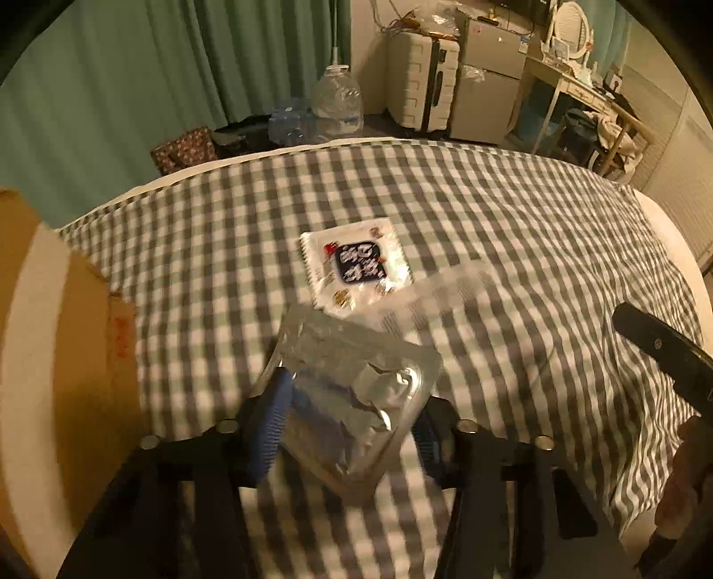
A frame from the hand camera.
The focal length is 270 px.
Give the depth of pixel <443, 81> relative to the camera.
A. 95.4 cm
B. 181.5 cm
A.
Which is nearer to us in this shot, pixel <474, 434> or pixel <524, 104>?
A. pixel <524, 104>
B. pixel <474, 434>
B.
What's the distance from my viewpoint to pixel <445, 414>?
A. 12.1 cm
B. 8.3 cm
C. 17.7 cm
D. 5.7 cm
B.
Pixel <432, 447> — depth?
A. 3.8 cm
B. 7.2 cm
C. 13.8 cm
B.
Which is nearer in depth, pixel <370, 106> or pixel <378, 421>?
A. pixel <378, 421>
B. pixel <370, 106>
A.
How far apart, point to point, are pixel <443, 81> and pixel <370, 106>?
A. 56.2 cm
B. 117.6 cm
A.
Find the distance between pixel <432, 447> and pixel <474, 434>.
1.4 cm.
